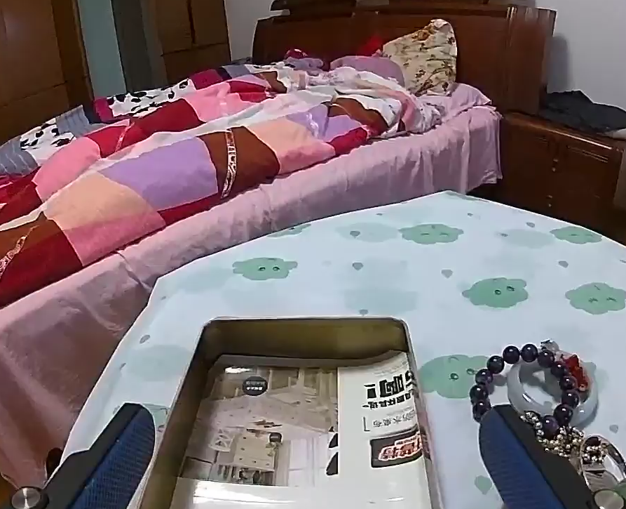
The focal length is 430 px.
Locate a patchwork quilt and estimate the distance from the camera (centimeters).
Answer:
(186,169), 94.9 centimeters

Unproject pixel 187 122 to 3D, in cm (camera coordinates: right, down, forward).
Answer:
(-36.6, -39.1, 119.3)

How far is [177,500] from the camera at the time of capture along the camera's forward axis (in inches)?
8.52

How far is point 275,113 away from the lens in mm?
1264

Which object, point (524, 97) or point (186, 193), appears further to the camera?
point (524, 97)

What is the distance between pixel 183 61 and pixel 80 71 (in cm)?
87.6

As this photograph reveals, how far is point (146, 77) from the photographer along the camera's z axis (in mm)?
3173

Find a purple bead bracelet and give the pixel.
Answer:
(522, 356)

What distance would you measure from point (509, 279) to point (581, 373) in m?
0.14

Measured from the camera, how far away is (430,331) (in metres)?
0.34

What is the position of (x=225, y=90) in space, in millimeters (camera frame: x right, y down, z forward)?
(-295, -560, 1373)

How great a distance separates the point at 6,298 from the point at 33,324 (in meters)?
0.09

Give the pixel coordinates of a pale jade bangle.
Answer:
(526,401)

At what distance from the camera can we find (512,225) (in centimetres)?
47.3

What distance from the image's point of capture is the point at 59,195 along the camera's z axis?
33.67 inches

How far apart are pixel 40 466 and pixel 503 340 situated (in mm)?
941

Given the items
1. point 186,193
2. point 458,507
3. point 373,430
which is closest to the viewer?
point 458,507

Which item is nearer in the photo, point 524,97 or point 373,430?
point 373,430

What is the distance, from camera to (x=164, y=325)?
14.63 inches

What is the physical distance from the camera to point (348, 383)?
0.30m
